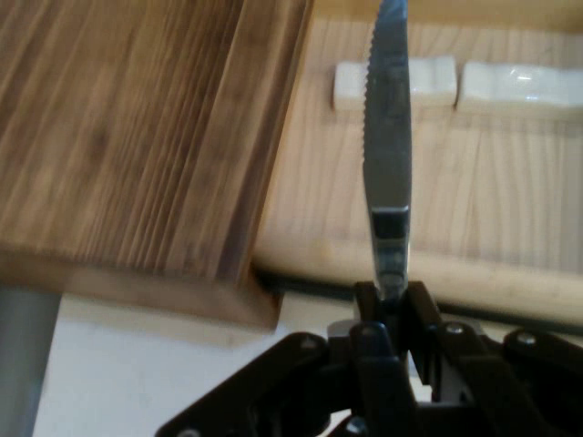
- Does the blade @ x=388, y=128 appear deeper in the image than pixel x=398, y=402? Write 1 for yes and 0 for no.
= 1
